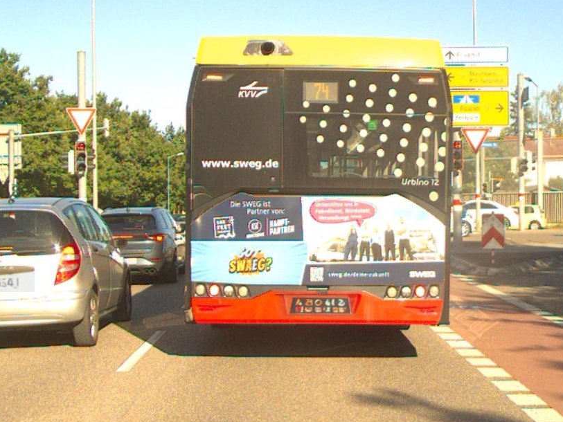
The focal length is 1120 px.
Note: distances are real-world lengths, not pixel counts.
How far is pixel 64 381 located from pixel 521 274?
609 inches

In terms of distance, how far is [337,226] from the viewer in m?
10.5

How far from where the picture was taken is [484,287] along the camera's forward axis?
66.2ft

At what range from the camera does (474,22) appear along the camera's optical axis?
45814 mm

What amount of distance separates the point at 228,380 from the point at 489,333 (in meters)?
4.53

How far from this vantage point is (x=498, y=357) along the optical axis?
1122 centimetres

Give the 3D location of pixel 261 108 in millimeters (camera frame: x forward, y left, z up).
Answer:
(10511, 185, 922)

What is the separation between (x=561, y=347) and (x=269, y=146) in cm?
399

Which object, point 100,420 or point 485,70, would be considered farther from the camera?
point 485,70

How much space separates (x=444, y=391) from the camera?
30.4 feet

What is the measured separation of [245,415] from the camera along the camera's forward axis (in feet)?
26.9

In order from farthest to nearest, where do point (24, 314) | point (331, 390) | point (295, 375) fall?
point (24, 314) → point (295, 375) → point (331, 390)

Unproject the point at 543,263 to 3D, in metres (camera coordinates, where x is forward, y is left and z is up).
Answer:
(26.46, -6.25, -1.21)

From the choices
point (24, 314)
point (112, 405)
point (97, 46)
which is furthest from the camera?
point (97, 46)

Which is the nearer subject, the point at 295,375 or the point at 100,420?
the point at 100,420

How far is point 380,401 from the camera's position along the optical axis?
8.77 metres

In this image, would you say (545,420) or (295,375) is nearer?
(545,420)

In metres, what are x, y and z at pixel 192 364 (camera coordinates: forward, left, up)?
(10.69, 0.84, -1.40)

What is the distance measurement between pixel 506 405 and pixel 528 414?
491 mm

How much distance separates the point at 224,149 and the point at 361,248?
5.14ft

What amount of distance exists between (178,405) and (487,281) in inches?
559

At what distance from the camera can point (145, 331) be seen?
1356cm

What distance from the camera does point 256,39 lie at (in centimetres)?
1062
